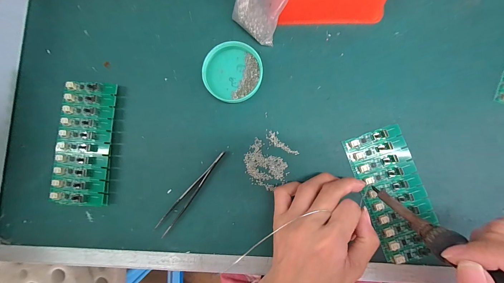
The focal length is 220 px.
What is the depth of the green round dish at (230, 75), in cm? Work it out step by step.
Opposite edges: (232, 41), (232, 103)
Physical span across the line of sight ≈ 7.1 cm
Apparent span = 103 - 41 = 62 px
Distance = focal length * physical span / apparent span = 220 * 7.1 / 62 = 25.2 cm
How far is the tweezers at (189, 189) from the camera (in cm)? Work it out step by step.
Opposite edges: (225, 151), (162, 237)
Physical span across the line of sight ≈ 12.0 cm
Apparent span = sqrt((225 - 162)^2 + (237 - 151)^2) = 107 px
Distance = focal length * physical span / apparent span = 220 * 12.0 / 107 = 24.7 cm
